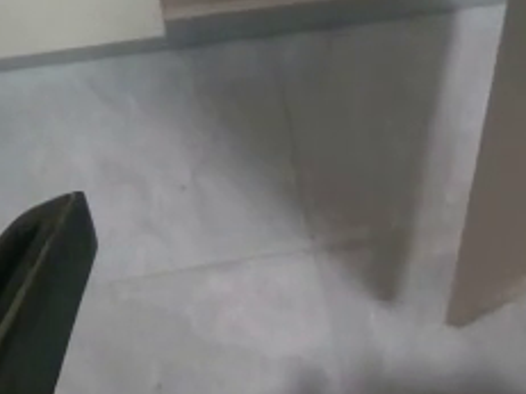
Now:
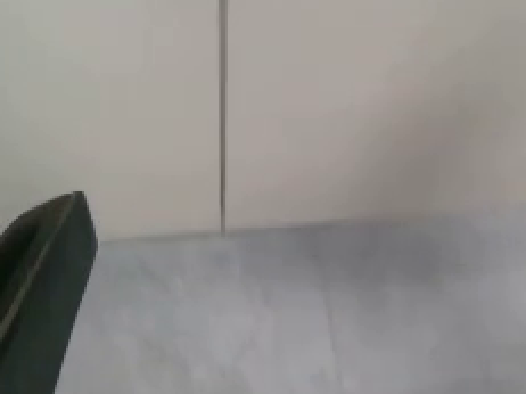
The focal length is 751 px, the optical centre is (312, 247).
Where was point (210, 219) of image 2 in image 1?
[150, 31]
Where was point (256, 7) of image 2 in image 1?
out of view
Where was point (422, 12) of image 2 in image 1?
out of view
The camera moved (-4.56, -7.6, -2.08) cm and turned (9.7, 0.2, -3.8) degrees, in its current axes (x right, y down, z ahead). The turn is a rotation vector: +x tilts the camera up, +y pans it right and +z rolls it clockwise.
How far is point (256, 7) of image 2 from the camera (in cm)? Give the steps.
Same point in image 1: out of view, so can't triangulate
Depth by eye ≈ 52.0 cm
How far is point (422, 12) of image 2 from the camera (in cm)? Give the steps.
Same point in image 1: out of view, so can't triangulate
Depth by eye ≈ 55.4 cm
